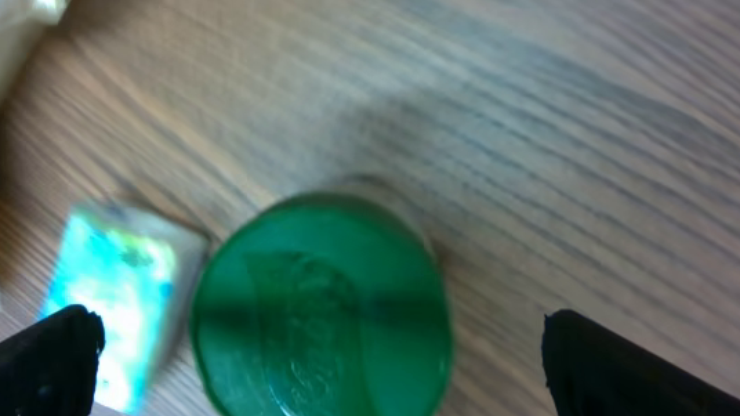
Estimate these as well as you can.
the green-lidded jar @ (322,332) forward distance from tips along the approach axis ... 0.01 m
